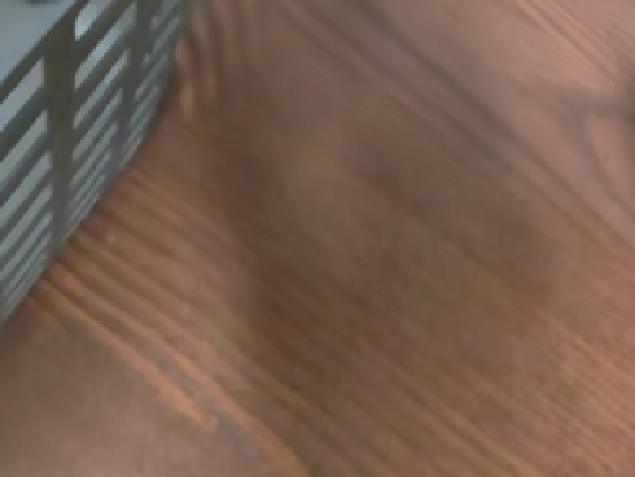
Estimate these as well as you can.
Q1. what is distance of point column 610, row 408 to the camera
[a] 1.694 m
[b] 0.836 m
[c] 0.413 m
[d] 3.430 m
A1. c

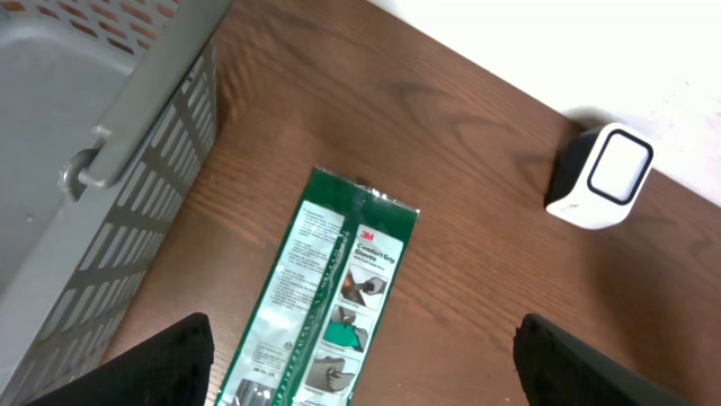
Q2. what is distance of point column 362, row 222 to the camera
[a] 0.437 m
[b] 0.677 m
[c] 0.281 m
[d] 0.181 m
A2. a

